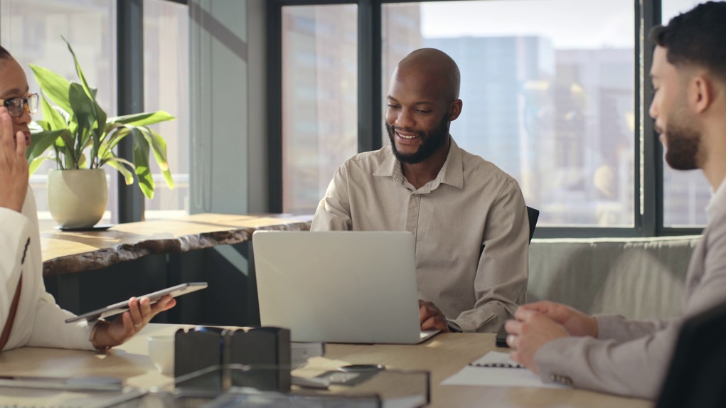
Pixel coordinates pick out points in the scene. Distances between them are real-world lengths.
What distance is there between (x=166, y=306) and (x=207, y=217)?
8.17 ft

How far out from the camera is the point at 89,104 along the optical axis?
323 cm

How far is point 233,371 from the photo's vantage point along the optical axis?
1193 mm

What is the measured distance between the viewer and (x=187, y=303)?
14.3 ft

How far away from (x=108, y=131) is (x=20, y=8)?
777 millimetres

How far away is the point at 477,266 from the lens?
2.54 metres

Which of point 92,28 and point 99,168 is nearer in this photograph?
point 99,168

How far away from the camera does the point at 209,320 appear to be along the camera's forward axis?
4.53 meters

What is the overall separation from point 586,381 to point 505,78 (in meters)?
3.48

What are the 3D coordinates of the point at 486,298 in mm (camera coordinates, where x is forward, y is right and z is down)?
(2394, 349, 266)

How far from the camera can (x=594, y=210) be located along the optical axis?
4.66m

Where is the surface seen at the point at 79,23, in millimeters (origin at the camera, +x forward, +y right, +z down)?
(3971, -1347, -855)

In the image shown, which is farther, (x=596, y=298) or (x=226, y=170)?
(x=226, y=170)

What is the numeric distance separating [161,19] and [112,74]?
0.44 meters

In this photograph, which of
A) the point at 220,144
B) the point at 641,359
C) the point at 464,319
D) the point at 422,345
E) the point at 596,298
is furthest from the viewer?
the point at 220,144

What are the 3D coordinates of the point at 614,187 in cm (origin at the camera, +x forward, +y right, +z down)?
(463, 137, -9)

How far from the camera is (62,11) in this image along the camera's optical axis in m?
3.86

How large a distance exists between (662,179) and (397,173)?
2429 millimetres

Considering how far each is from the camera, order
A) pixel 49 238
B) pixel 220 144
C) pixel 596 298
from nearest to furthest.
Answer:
pixel 49 238 → pixel 596 298 → pixel 220 144

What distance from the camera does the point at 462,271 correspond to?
2533mm

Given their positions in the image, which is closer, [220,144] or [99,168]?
[99,168]

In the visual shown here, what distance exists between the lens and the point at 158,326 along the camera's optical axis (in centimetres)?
207

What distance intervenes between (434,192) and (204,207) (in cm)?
231
